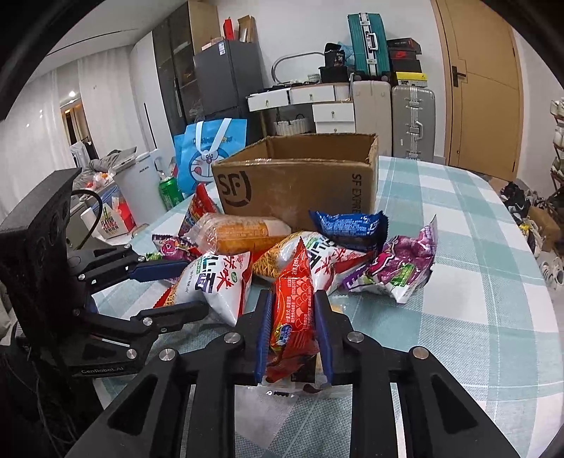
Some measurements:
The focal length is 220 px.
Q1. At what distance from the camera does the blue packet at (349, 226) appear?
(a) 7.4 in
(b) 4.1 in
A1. a

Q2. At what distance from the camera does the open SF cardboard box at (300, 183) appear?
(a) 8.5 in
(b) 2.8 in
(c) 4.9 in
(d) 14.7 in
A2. a

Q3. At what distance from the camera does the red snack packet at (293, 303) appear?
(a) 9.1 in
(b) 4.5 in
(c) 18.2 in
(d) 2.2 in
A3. b

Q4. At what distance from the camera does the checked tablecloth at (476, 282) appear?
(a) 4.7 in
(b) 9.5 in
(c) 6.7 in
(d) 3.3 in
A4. c

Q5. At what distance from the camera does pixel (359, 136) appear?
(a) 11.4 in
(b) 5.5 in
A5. a

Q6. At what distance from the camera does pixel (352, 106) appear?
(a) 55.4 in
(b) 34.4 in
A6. a

